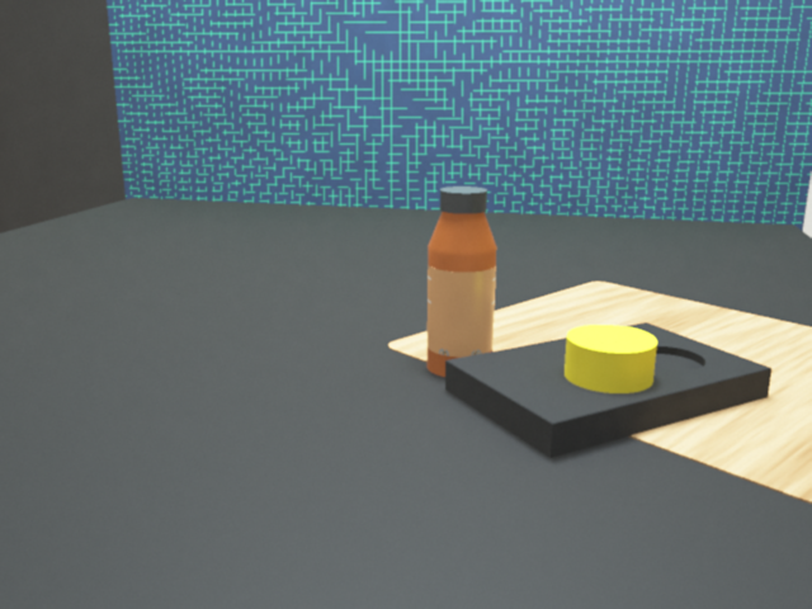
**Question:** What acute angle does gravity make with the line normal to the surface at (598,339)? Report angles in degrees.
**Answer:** 0°

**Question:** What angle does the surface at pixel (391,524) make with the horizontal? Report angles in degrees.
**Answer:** 0°

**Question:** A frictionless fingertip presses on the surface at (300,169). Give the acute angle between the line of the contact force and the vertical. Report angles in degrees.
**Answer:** 90°

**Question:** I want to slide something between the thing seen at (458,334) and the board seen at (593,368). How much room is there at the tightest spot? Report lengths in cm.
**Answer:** 0.8 centimetres

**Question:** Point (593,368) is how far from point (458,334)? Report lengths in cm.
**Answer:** 9.7 centimetres

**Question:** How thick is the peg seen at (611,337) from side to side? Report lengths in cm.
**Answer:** 5.1 centimetres

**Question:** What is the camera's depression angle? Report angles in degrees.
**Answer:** 16°

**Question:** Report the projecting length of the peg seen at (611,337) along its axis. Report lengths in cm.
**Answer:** 2.4 centimetres

